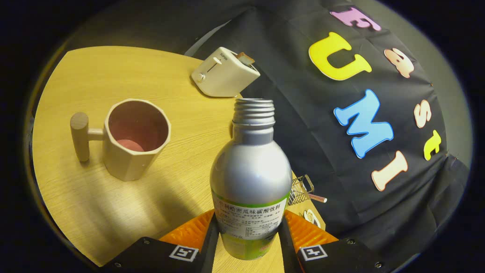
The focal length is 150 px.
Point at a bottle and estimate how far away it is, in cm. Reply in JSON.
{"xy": [252, 173], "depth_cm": 8.7}
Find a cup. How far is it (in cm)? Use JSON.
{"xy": [133, 134], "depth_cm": 19.3}
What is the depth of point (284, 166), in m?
0.10
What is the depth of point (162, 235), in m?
0.16
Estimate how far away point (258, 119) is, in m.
0.09
